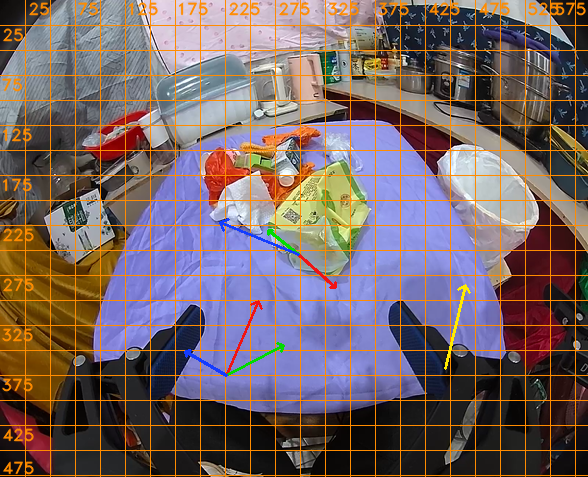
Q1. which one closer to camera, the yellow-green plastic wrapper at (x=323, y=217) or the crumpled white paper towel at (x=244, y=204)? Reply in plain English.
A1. The yellow-green plastic wrapper is in front.

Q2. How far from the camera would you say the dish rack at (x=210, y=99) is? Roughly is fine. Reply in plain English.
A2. I'd say 67 cm.

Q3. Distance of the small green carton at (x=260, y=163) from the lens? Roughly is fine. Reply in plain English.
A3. 36 cm from the camera.

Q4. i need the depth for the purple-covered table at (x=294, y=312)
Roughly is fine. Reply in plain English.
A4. I'd say 27 cm.

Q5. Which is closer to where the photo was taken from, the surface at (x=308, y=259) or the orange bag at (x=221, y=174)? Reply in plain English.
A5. The surface at (x=308, y=259) is in front.

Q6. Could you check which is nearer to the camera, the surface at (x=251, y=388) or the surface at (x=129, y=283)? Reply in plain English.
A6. That would be the surface at (x=251, y=388).

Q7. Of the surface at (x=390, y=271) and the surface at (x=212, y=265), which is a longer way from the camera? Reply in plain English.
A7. The surface at (x=212, y=265) is the farther one.

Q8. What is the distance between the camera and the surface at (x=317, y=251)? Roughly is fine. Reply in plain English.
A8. It's 25 cm away.

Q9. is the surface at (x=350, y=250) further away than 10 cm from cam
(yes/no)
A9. yes

